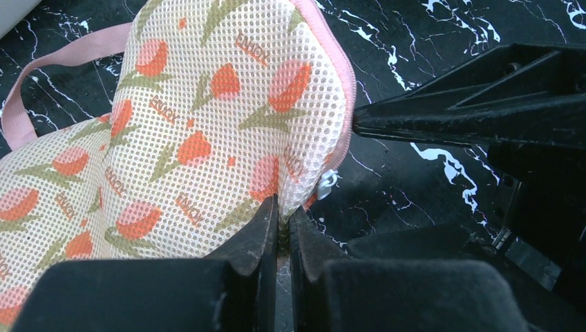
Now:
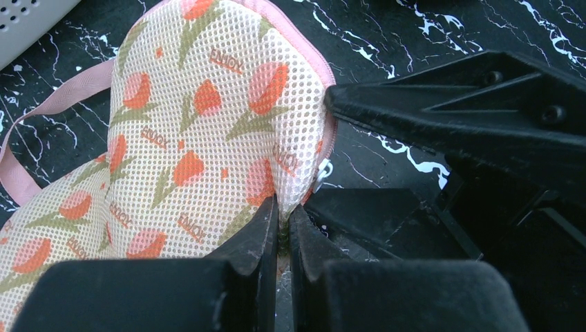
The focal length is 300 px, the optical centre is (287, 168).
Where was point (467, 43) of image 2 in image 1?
[475, 20]
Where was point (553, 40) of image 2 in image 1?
[570, 14]
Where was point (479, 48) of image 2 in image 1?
[489, 25]
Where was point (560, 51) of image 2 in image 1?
[577, 26]
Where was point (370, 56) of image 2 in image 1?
[369, 36]
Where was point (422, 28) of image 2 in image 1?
[426, 4]
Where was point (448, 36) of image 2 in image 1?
[455, 12]
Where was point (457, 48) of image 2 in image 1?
[464, 25]
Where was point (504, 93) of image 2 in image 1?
moved
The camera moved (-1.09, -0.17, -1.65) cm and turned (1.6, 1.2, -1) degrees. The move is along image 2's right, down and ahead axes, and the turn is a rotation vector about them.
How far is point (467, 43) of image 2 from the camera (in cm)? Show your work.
Match in image 1: (475, 20)
Lens distortion: small
With the camera's turn undone = (475, 20) rotated by (-1.6, -1.2, 1) degrees = (466, 35)
Parallax in y = 35 - 43 = -8 px, too small to triangulate
Depth ~ 34.9 cm
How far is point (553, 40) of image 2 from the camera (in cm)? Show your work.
Match in image 1: (570, 14)
Lens distortion: small
With the camera's turn undone = (570, 14) rotated by (-1.6, -1.2, 1) degrees = (557, 32)
Parallax in y = 32 - 40 = -8 px, too small to triangulate
Depth ~ 37.2 cm
